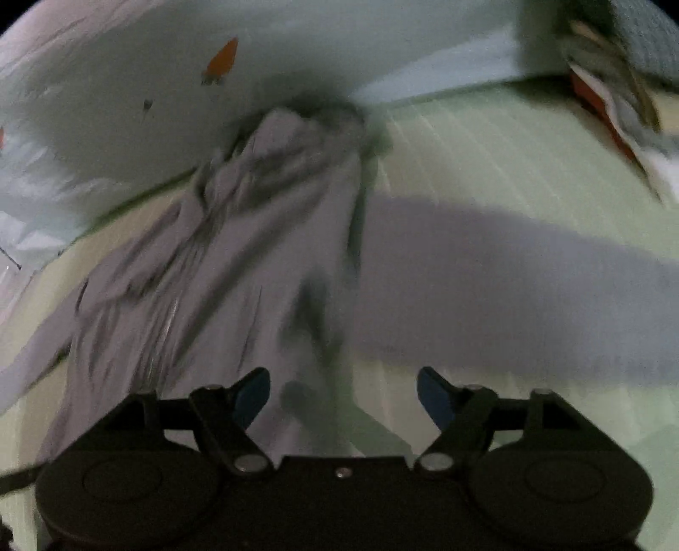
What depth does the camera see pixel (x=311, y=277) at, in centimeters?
It's about 23.5 centimeters away.
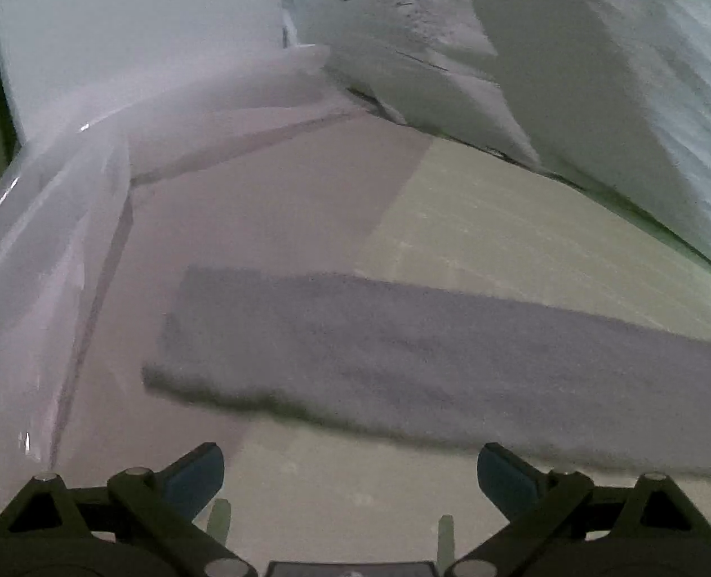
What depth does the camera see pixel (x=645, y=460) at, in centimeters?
It's about 20.1 centimeters away.
